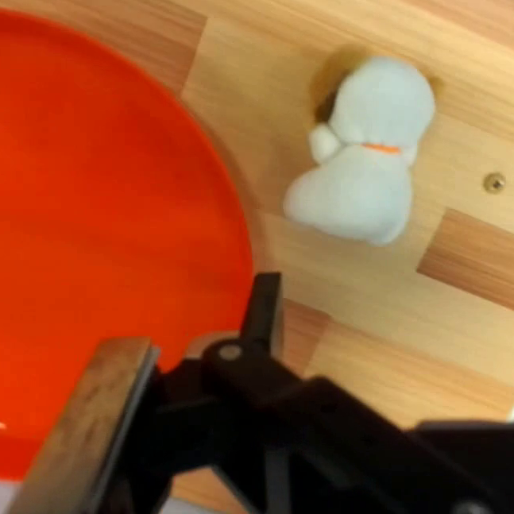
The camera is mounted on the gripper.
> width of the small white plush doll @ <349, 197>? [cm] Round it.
4 cm
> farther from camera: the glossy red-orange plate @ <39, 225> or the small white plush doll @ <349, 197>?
The glossy red-orange plate
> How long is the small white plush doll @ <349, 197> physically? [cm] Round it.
6 cm
